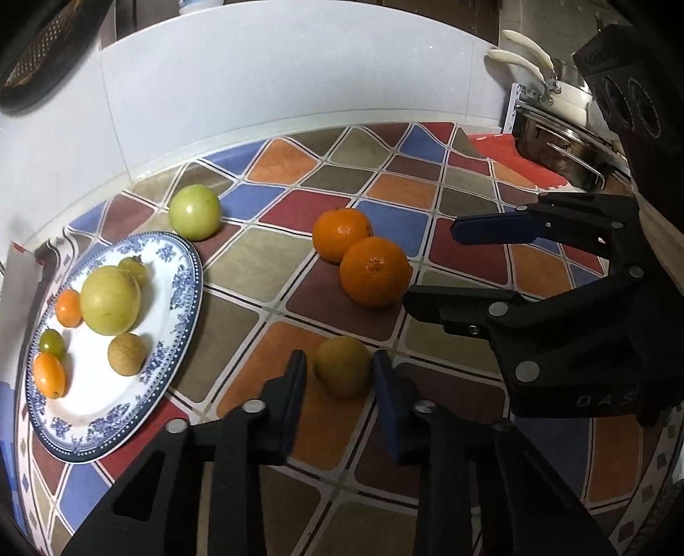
From where the picture was taken, the surface at (454, 128) is about 37.2 cm away.
Measured from the camera, the surface at (354, 463) is 10.1 cm away.
The surface at (263, 339) sits 14.6 cm from the camera.
Relative to the camera, the surface at (326, 261) sits at a depth of 18.7 cm.
